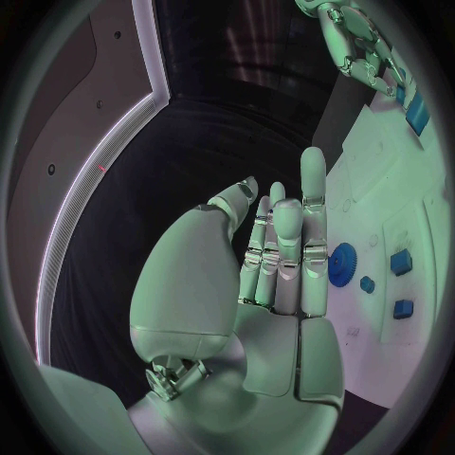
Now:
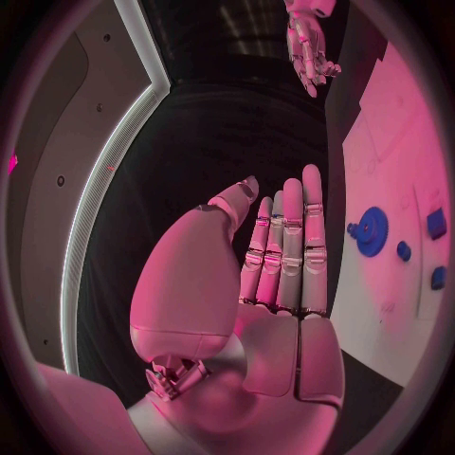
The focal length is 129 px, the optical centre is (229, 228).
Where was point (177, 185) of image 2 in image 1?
[166, 198]
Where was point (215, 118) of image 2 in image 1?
[209, 138]
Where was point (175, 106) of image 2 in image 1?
[172, 119]
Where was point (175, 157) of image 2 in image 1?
[166, 170]
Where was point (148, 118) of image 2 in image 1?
[144, 125]
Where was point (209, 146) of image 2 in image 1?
[200, 165]
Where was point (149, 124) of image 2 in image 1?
[144, 132]
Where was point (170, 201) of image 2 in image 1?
[157, 213]
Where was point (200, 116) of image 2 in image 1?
[194, 133]
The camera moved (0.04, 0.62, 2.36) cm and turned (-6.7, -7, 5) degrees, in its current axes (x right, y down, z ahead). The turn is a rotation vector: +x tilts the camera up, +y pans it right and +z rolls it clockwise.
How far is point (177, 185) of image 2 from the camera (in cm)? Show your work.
In image 1: (166, 198)
Lens distortion: too large to triangulate
Estimated depth ≈ 73.7 cm
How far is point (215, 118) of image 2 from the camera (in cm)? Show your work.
In image 1: (209, 138)
Lens distortion: too large to triangulate
Estimated depth ≈ 82.3 cm
